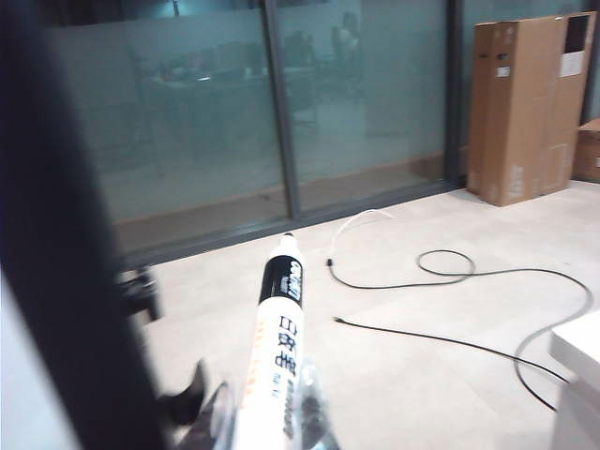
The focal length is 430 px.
Query: Who's farther from the camera here, the pen near x=277, y=319 or the tall cardboard box near x=520, y=103?
Result: the tall cardboard box
Query: Does the camera see the spot at x=197, y=142 from a shorter distance than the dark upright bar near x=66, y=234?
Result: nope
Query: How far from the camera would you say the spot at x=217, y=65 is?
Result: 207 centimeters
